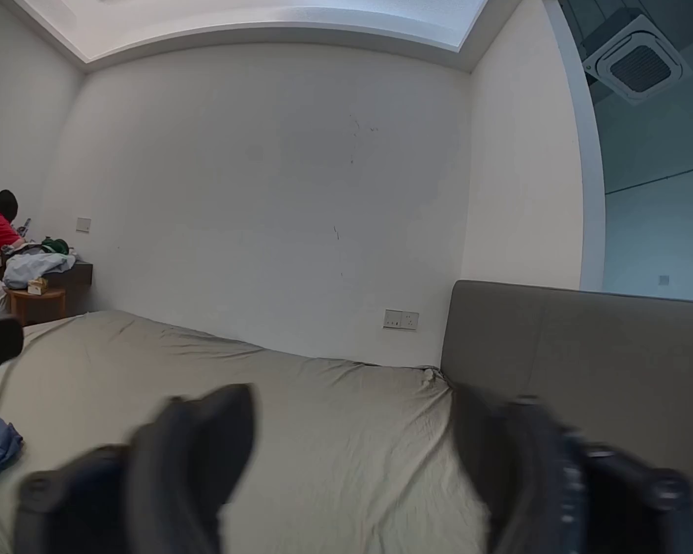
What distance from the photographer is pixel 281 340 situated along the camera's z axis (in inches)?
55.43

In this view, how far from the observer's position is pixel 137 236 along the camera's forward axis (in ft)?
4.516

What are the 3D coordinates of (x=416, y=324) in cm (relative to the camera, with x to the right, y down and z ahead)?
(36.1, 25.0, 141.5)

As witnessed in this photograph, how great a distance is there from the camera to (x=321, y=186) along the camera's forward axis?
1.390 m

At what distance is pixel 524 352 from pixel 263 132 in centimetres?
158.0

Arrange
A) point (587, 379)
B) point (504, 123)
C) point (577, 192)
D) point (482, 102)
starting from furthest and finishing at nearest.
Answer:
point (482, 102) > point (504, 123) > point (577, 192) > point (587, 379)

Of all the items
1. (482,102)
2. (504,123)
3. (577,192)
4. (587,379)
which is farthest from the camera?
(482,102)

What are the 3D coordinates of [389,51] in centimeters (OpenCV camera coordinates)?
(25.5, -141.1, 135.2)

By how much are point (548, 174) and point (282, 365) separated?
1.309 metres

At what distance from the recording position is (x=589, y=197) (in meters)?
0.572

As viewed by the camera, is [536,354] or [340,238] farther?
[340,238]

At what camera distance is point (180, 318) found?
4.579ft

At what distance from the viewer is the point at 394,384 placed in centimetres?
116.6

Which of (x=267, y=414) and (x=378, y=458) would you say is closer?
(x=378, y=458)

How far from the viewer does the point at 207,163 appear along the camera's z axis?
137.4 cm

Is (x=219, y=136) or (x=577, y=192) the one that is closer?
(x=577, y=192)

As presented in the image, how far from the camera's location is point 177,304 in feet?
4.571

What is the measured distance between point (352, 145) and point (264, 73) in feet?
2.499

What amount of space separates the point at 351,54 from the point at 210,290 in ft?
5.386

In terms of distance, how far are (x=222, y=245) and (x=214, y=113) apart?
0.816m

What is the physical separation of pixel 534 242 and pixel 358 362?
1.011 m

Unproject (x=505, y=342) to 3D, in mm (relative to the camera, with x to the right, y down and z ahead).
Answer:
(518, 219, 801)

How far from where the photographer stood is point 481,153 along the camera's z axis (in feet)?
4.096
